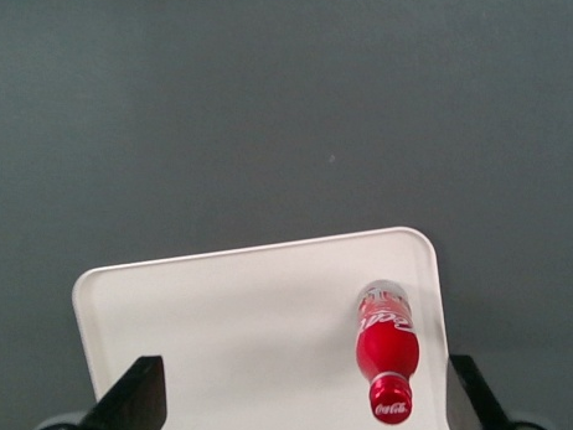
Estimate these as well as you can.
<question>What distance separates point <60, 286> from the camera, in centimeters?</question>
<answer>~54 centimeters</answer>
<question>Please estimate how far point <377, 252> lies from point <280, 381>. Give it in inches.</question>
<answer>~7 inches</answer>
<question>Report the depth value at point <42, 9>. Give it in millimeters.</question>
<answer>~493 millimeters</answer>
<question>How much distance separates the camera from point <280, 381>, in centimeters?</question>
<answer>~52 centimeters</answer>
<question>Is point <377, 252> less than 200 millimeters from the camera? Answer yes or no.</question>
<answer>no</answer>
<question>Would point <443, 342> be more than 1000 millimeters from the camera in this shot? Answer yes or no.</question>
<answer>no</answer>
